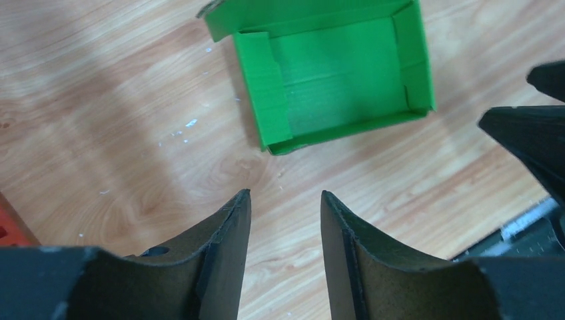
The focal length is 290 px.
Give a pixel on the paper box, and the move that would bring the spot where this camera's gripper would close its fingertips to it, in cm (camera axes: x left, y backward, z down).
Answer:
(341, 74), offset (-4.3, -7.2, -8.5)

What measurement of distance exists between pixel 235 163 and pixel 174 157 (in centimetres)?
4.4

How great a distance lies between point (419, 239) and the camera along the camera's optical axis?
250 mm

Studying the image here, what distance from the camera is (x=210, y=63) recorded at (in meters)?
0.206

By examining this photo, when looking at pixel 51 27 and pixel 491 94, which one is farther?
pixel 491 94

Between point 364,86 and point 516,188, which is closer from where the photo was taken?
point 364,86

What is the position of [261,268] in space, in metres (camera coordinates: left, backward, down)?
(0.021, -0.231, 0.085)

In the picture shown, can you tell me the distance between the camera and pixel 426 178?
24.4 cm

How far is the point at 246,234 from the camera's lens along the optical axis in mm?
137

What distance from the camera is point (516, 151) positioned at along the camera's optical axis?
0.147 m

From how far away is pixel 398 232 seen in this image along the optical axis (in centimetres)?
24.6

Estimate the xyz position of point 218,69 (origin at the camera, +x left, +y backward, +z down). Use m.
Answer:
(0.050, -0.208, -0.068)

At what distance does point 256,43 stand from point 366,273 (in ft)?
0.533

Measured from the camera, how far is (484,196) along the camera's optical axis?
25.5cm

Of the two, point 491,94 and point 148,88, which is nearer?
point 148,88

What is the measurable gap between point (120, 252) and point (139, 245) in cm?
1.5

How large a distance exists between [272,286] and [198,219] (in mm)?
82

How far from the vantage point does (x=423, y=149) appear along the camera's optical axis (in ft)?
0.789
